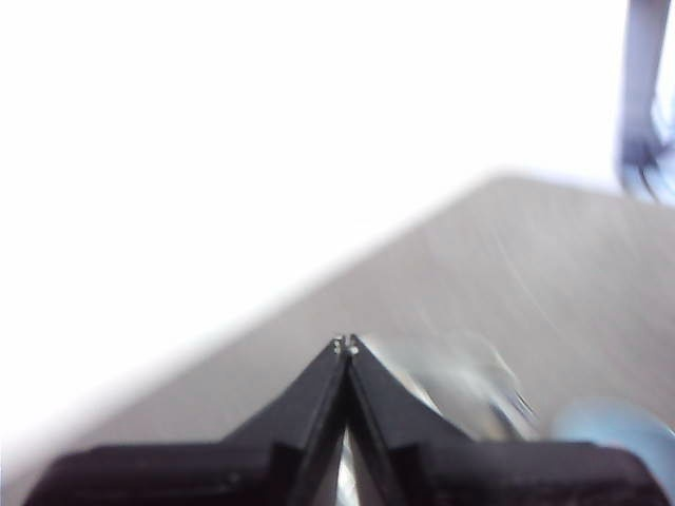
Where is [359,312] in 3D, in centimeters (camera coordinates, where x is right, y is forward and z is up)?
(2.3, 79.4, -9.8)

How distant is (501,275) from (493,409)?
14.43 inches

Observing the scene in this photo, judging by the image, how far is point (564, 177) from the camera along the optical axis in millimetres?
1028

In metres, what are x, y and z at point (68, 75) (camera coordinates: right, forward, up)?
(-0.356, 0.618, 0.229)

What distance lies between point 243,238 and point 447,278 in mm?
370

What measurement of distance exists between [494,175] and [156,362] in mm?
806

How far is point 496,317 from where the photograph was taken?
72.6 cm

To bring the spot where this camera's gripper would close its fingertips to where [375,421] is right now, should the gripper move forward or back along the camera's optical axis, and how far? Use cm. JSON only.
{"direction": "back", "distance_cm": 4.7}

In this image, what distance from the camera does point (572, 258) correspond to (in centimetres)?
80.6

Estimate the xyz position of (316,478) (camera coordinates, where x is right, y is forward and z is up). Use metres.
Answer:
(-0.005, 0.087, -0.041)

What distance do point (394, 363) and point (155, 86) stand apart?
509 millimetres

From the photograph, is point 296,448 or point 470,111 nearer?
point 296,448

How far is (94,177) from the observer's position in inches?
26.92

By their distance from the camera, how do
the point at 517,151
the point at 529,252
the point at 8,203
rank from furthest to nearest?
the point at 517,151, the point at 529,252, the point at 8,203

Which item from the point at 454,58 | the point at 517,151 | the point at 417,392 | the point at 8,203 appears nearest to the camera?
the point at 417,392

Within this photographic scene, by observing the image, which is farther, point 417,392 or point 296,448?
point 417,392

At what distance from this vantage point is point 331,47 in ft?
2.727

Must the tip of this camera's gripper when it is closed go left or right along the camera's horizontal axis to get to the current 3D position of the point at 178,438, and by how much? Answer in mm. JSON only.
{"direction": "left", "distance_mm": 227}

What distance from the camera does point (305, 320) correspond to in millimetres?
803

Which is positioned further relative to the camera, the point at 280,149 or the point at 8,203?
the point at 280,149

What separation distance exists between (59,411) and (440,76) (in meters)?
0.939

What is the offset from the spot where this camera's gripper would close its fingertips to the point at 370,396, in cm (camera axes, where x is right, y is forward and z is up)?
(0.5, -3.9, -0.1)

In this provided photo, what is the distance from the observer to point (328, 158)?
919 mm

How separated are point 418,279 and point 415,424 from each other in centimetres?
76.3

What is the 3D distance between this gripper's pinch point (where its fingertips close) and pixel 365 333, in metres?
0.626

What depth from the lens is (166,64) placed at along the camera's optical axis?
0.682 m

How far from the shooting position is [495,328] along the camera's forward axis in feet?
2.327
